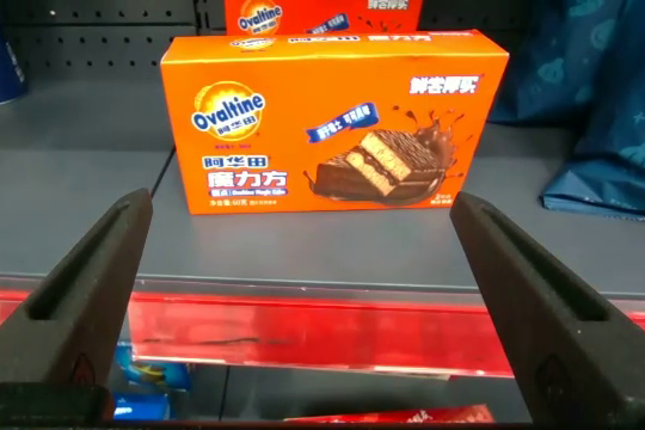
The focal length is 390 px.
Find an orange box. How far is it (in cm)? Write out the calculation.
Location: (327, 123)
Edges: (172, 125), (484, 119)
Apparent size = sqrt((484 - 172)**2 + (125 - 119)**2) = 312 px
Actual size ~ 19.7 cm
Depth = focal length * actual size / apparent size = 390 * 19.7 / 312 = 24.6 cm
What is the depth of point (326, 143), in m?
0.26
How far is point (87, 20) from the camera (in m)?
0.45
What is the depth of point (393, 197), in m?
0.29
